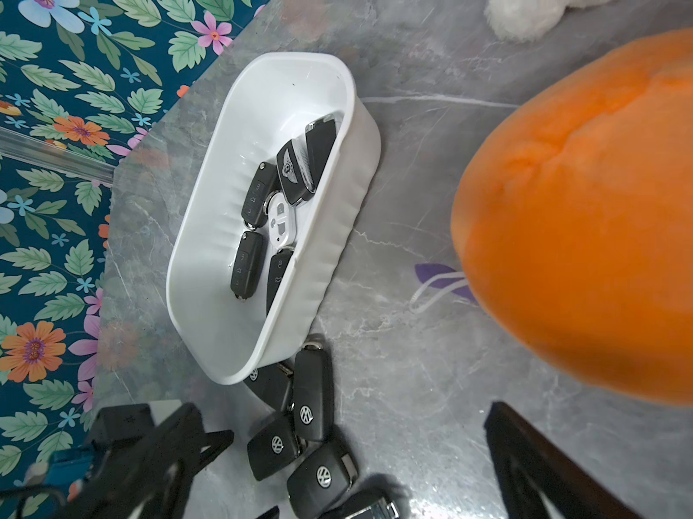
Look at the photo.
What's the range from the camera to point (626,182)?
Estimated at 8.2 centimetres.

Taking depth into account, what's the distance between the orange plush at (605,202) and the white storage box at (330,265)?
approx 17.9 centimetres

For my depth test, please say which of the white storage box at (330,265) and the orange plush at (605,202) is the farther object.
It's the white storage box.

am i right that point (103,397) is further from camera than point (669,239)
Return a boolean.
True

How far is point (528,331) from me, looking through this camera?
About 10.6 centimetres.

